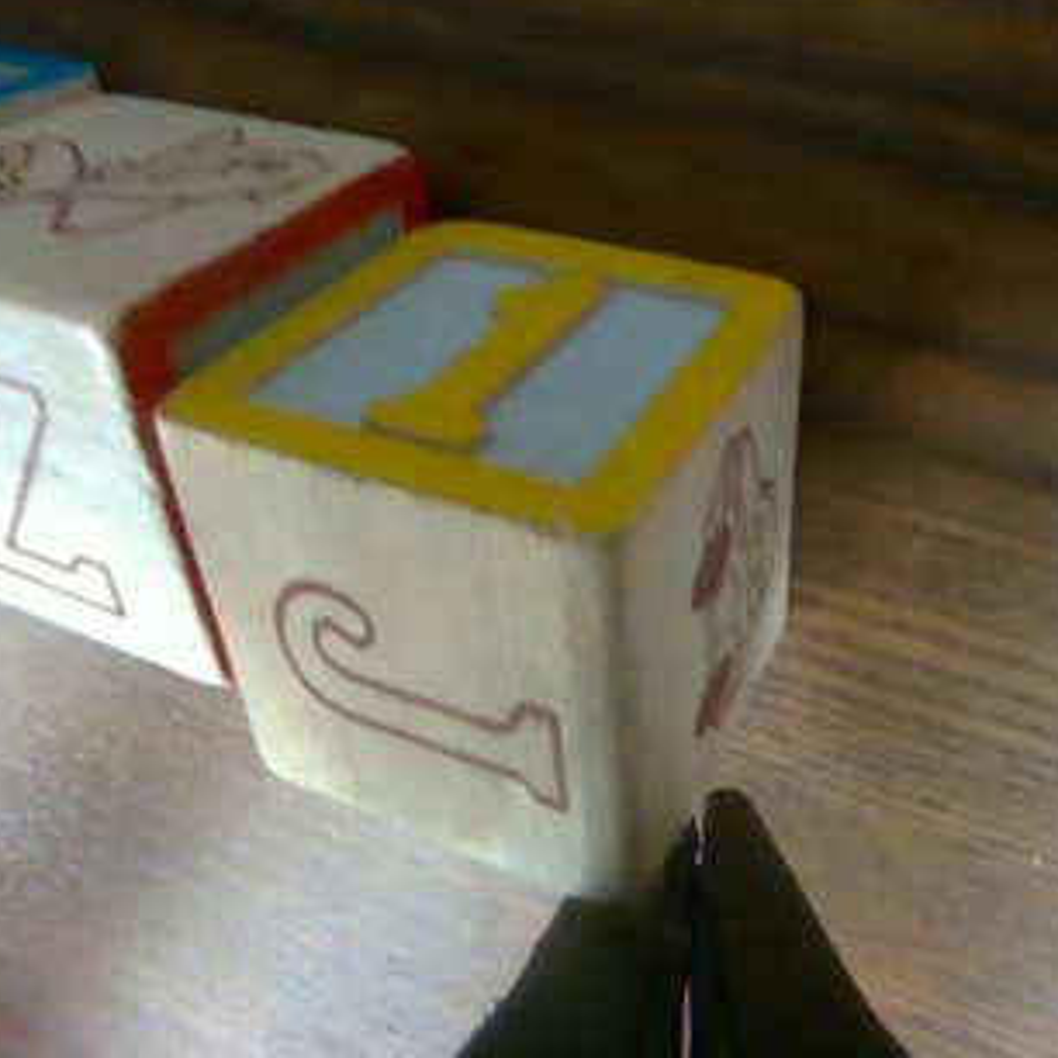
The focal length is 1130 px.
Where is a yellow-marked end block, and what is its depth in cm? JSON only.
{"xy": [478, 454], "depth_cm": 6.2}
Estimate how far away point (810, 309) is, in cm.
7.7
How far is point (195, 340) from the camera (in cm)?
6.9
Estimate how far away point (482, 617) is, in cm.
6.2
